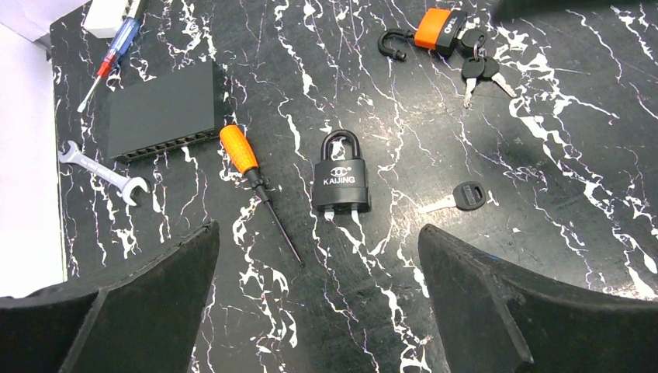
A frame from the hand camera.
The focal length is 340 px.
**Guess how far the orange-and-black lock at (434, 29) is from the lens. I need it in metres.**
0.353 metres

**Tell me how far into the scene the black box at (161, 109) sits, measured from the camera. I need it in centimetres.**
42.4 centimetres

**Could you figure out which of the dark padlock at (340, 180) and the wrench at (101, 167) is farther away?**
the wrench

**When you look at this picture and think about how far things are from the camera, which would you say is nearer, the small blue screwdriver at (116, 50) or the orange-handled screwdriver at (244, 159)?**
the orange-handled screwdriver

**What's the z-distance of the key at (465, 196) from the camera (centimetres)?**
31.8 centimetres

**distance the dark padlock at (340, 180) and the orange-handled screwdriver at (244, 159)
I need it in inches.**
4.5 inches

